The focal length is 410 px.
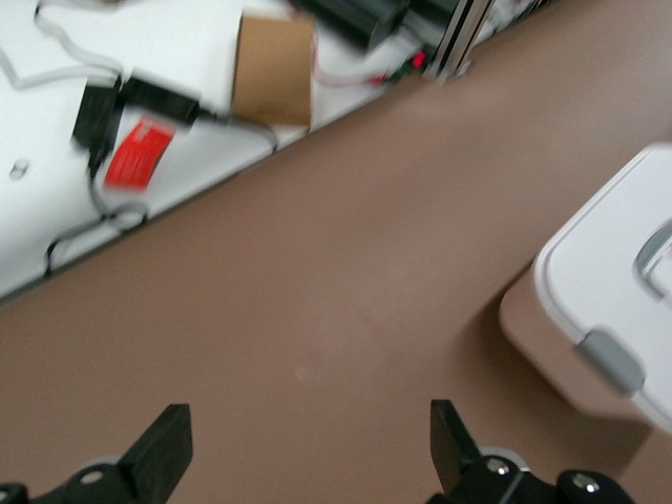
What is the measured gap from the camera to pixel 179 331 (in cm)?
49.7

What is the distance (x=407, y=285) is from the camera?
0.56 m

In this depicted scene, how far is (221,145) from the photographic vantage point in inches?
22.82

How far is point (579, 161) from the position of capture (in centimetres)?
68.2

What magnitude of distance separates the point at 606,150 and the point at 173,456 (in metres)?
0.81

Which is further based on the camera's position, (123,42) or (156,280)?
(123,42)

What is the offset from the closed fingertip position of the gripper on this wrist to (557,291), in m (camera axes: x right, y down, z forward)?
(0.233, -0.027, 0.249)

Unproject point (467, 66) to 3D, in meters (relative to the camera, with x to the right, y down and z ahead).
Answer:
(0.233, -0.344, 0.732)

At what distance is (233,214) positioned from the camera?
0.56m

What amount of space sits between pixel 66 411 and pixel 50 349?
0.245 ft

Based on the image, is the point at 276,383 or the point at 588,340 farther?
the point at 276,383

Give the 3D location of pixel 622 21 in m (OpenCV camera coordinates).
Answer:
(0.590, -0.490, 0.843)

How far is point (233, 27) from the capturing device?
0.66m

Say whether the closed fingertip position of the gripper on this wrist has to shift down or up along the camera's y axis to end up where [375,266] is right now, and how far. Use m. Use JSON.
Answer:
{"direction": "up", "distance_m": 0.049}

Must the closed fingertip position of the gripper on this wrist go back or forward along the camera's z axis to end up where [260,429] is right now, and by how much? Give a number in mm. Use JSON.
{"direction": "forward", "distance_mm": 303}

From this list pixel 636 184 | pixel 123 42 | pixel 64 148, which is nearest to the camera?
pixel 636 184

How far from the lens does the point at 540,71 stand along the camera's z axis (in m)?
0.75

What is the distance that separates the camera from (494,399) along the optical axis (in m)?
0.51

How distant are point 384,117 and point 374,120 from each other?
0.02m

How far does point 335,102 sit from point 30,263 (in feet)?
1.55

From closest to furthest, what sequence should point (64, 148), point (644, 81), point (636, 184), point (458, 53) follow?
point (636, 184), point (64, 148), point (458, 53), point (644, 81)

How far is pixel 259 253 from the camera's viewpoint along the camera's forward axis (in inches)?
21.57

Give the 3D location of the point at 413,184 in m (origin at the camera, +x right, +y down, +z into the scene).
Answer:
(0.113, -0.110, 0.622)

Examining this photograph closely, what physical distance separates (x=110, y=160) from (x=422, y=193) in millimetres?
436

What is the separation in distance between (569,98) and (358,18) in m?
0.41

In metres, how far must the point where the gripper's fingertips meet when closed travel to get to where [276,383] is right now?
0.34

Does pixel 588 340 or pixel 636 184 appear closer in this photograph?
pixel 588 340
